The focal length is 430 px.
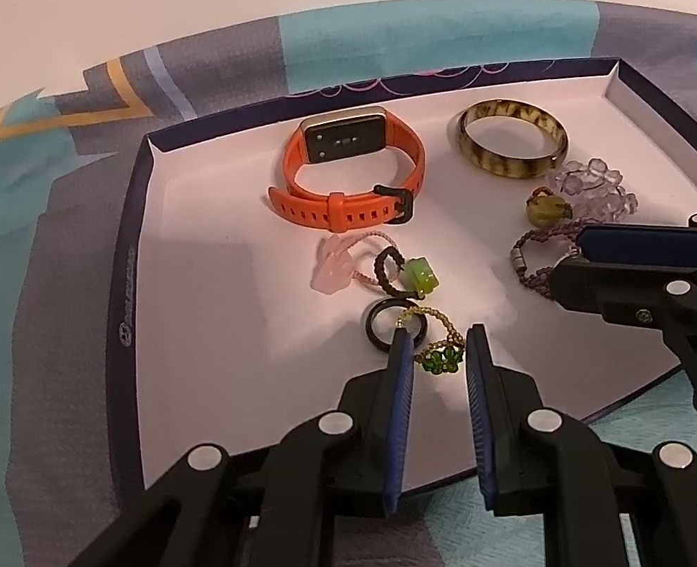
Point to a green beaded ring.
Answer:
(442,358)

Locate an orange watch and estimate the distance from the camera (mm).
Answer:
(356, 178), 206 mm

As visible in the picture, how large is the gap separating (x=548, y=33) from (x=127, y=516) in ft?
1.195

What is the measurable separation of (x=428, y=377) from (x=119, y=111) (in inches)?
10.40

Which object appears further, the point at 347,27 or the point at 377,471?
the point at 347,27

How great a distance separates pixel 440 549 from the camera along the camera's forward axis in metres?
0.115

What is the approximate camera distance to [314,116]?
213mm

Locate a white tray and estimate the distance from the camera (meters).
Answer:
[209,213], 0.201 meters

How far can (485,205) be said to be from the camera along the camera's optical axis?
7.41 inches

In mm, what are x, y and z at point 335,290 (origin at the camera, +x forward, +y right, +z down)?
(168, -5, 3)

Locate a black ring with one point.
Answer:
(391, 322)

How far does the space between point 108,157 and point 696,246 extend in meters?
0.308

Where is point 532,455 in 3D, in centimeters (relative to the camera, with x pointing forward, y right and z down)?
(7.2, 3.3, 3.4)

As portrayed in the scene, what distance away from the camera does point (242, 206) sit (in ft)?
0.659

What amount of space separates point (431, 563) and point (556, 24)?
35.0 centimetres

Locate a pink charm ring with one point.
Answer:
(339,265)

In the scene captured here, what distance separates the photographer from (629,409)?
0.420 feet

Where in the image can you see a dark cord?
(416, 272)

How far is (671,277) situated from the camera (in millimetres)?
98

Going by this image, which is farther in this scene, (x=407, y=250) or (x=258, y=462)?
(x=407, y=250)

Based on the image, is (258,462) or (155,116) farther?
(155,116)

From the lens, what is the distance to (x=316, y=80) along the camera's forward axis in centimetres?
27.0

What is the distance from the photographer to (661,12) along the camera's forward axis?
0.261m
